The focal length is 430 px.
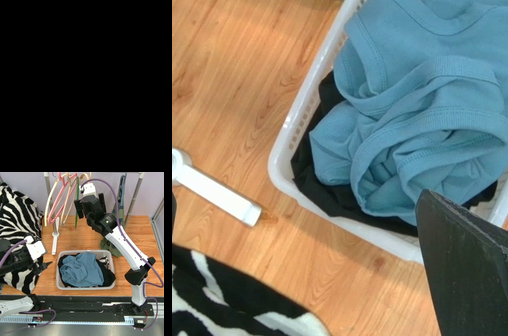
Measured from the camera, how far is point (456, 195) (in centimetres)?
43.9

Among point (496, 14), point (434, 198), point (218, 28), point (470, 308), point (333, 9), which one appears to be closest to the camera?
point (470, 308)

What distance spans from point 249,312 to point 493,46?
45.2cm

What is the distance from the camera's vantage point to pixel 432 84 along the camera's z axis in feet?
1.202

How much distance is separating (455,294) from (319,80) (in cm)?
44.4

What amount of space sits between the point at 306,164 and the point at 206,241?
9.42 inches

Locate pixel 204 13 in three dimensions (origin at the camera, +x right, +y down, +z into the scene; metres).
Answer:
(-0.247, -0.281, 0.750)

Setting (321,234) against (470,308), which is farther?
(321,234)

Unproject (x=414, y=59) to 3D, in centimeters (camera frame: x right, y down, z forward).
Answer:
(6.8, -10.2, 40.6)

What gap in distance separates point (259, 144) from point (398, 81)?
1.022ft

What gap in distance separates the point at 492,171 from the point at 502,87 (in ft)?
0.266

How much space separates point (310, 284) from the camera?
0.584m

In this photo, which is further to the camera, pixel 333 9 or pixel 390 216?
pixel 333 9

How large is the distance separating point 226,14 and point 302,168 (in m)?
0.380

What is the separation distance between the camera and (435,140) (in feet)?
1.263

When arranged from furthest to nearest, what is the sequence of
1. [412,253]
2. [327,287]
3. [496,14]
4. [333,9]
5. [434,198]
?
[333,9], [327,287], [412,253], [496,14], [434,198]

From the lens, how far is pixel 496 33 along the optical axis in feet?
1.316

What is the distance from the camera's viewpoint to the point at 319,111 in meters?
0.536

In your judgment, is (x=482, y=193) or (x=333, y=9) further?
(x=333, y=9)

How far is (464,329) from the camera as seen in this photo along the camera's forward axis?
11.1cm

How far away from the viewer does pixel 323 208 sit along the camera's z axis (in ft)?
1.559

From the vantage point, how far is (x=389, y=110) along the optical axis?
40.0cm

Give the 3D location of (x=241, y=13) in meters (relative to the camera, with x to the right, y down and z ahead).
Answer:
(-0.170, -0.268, 0.722)
